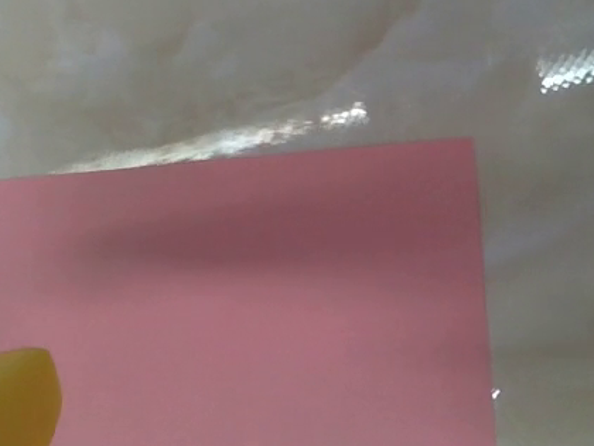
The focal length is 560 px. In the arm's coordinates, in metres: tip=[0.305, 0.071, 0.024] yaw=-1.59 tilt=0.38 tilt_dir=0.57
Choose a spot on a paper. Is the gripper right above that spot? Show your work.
Paper: at (262, 327)
Where the gripper would land: (347, 335)
Error right in the image: about -0.017 m
Error up in the image: about 0.001 m
Image right, in the arm's axes = (cos(yaw), sin(yaw)) = (cos(-1.59), sin(-1.59)) = (-0.019, -1.000)
Image up, in the arm's axes = (-sin(yaw), cos(yaw)) = (1.000, -0.019)
Move = error right * image right + error up * image up = -0.017 * (-0.019, -1.000) + 0.001 * (1.000, -0.019) = (0.001, 0.017) m
Target = tip + move = (0.305, 0.071) + (0.001, 0.017) = (0.306, 0.088) m
Distance to move = sqrt(0.001^2 + 0.017^2) = 0.017 m
Lined up (within 0.02 m)? 0.017 < 0.02, so yes
